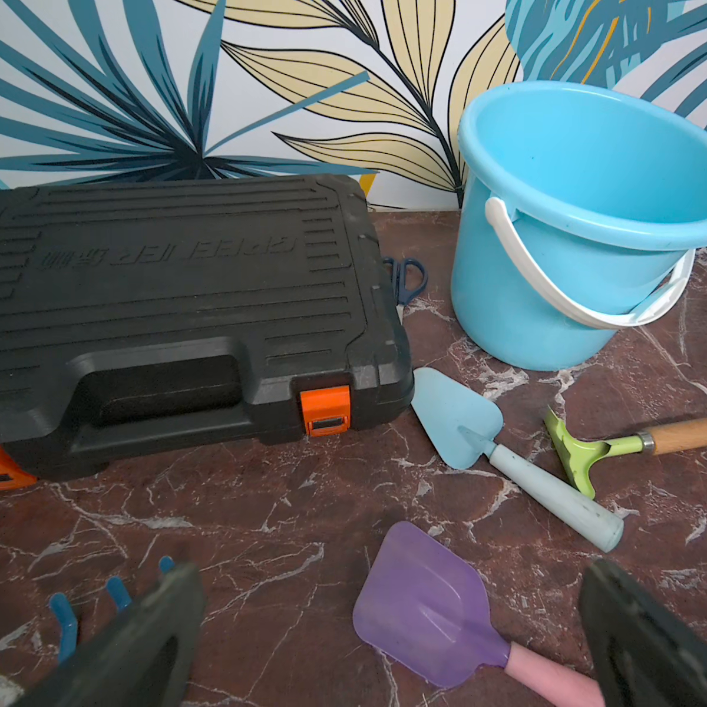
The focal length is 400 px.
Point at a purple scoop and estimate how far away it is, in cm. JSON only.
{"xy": [420, 612], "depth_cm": 26.7}
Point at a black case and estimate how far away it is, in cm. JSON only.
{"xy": [130, 320], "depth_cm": 30.1}
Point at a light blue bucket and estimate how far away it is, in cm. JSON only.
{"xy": [601, 187], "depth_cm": 39.9}
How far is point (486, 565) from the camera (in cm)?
29.6
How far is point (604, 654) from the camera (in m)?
0.085
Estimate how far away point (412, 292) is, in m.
0.444
